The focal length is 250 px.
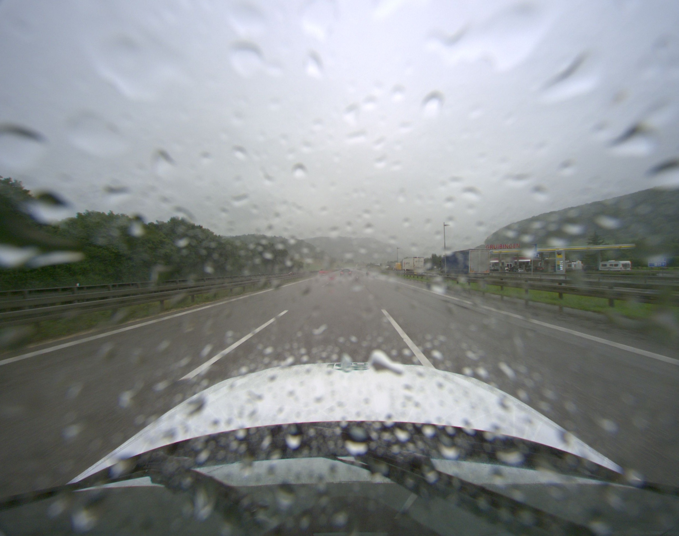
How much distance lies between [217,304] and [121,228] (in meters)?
36.4

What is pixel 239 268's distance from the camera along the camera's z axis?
6991cm

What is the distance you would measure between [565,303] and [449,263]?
29.7 meters

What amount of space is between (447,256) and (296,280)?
906 inches

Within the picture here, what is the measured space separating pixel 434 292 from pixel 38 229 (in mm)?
39869

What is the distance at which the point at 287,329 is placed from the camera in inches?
251

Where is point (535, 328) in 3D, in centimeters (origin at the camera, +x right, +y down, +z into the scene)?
(466, 148, 619)

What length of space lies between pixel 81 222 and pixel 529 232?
48656mm

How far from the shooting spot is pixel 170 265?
43.4 metres

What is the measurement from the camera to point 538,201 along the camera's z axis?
702 inches

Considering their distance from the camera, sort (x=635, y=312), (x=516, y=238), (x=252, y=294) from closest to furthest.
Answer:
(x=635, y=312) < (x=252, y=294) < (x=516, y=238)

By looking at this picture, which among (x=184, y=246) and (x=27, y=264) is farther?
(x=184, y=246)

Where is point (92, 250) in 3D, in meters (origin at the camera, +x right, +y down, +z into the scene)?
(-30.01, -1.93, 30.25)

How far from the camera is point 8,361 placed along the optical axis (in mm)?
4430

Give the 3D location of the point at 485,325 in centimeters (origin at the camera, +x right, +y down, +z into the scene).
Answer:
(354, 146, 637)

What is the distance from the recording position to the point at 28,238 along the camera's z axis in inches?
988

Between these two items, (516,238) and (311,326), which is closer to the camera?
(311,326)

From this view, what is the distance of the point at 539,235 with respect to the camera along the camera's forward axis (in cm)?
1819

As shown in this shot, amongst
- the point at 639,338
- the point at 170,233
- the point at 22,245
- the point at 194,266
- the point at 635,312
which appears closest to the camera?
the point at 639,338

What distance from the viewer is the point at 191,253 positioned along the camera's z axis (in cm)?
4785

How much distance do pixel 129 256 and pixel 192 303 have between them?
109 ft

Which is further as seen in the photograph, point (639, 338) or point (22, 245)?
point (22, 245)

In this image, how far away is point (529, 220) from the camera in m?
18.2
